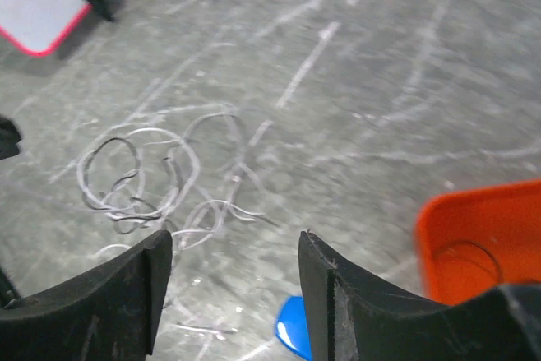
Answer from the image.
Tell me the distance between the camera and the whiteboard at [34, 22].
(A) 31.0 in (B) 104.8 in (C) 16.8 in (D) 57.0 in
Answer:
C
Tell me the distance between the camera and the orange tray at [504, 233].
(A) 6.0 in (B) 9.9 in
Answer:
B
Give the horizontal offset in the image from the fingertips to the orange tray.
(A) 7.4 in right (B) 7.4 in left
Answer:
A
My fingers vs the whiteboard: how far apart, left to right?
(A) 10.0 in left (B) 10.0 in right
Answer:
A
